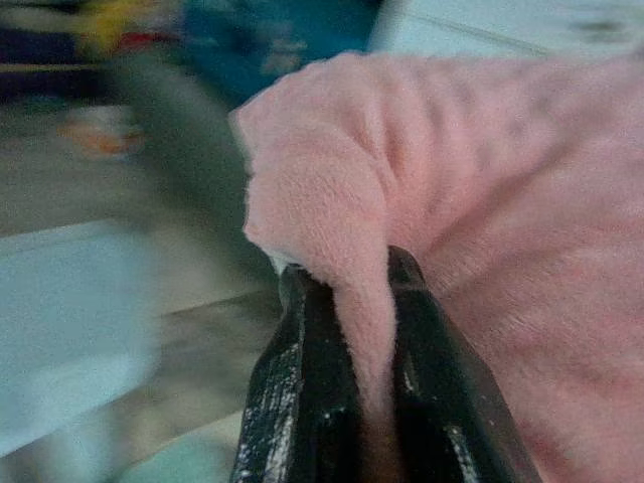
Estimate how far the point at (315, 68) lies from the point at (361, 158) in the physical scene.
=> Estimated: 0.077 m.
Depth reading at the point at (315, 68)?
=> The camera is 0.150 m from the point at (315, 68).
Where along the depth axis is the point at (488, 353), counting from the camera?
=> It's roughly 0.084 m from the lens.
Estimate depth: the point at (364, 389).
=> The point at (364, 389) sits about 0.061 m away.
Give the depth of the point at (322, 354) relative to the camera.
=> Around 0.061 m.
